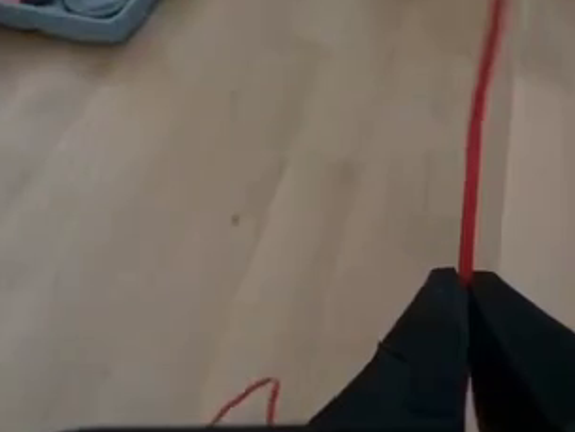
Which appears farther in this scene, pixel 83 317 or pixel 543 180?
pixel 543 180

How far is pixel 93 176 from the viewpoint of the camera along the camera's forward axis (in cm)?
37.2

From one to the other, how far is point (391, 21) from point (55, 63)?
0.752 feet

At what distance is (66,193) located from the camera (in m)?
0.37

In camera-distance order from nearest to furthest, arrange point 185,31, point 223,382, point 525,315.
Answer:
1. point 525,315
2. point 223,382
3. point 185,31

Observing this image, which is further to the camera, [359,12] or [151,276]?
[359,12]

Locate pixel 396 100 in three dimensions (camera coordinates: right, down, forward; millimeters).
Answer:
(74, -77, 401)

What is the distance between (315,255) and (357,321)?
44mm

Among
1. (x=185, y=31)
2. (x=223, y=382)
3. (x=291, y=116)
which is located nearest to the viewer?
(x=223, y=382)

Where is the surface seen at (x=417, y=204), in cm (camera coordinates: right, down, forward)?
(7.7, -0.7, 35.3)

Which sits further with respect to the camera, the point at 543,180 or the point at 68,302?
the point at 543,180

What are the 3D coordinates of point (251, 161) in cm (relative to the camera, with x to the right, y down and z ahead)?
(-1.9, -3.3, 37.4)

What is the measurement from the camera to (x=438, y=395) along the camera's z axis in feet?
0.20

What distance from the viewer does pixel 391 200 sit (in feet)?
1.16

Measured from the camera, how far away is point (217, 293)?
0.33m

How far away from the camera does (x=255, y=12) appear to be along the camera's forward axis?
0.46 metres

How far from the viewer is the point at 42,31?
0.44 metres

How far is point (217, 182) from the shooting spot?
0.37 meters

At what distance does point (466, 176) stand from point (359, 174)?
0.07 metres

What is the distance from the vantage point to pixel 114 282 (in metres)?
0.33

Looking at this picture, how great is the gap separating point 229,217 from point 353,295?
0.08 meters

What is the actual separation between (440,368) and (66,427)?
26.1cm

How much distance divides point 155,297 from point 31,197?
0.10m
